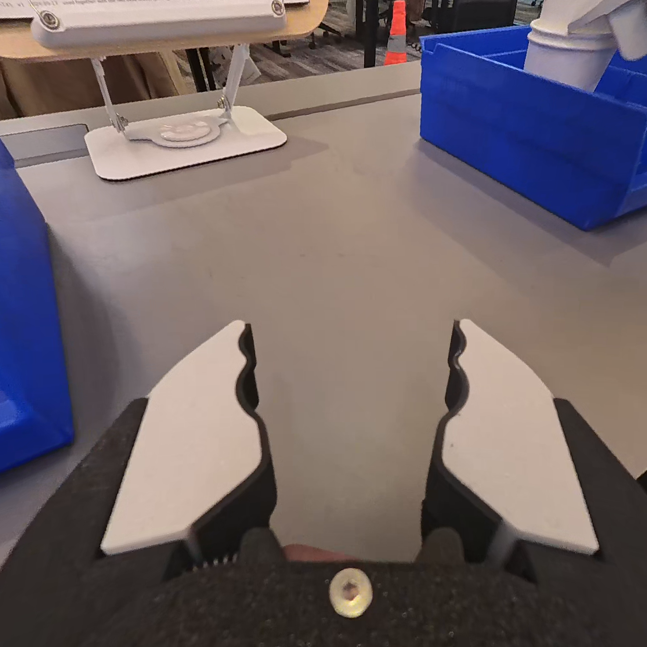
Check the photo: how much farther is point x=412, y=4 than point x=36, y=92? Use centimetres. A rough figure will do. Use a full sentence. The depth offset of point x=412, y=4 relative to point x=36, y=92 is 247 centimetres.
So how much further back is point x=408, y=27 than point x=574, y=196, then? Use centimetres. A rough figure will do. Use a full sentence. With point x=574, y=196 set to zero depth, point x=408, y=27 sits at 397 centimetres.
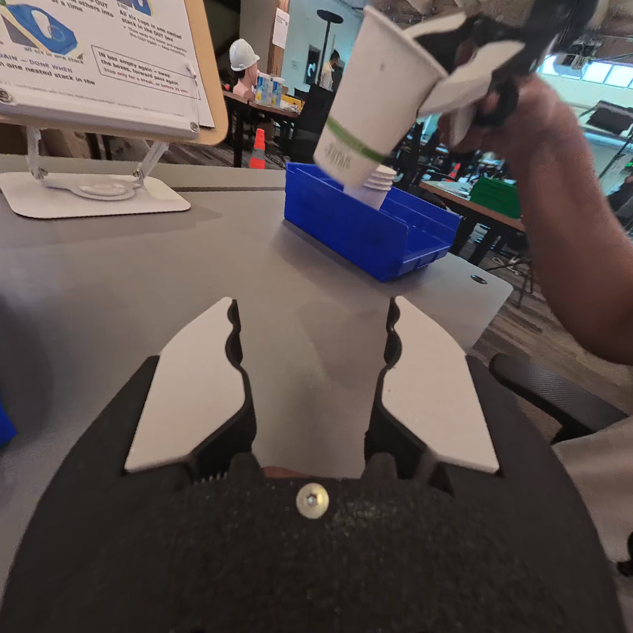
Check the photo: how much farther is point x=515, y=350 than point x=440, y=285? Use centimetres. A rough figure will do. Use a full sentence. The depth offset of point x=515, y=350 relative to point x=440, y=285 is 128 centimetres.
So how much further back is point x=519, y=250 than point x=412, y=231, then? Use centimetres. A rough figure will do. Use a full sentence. With point x=412, y=231 set to zero depth, point x=519, y=250 sits at 275 centimetres.
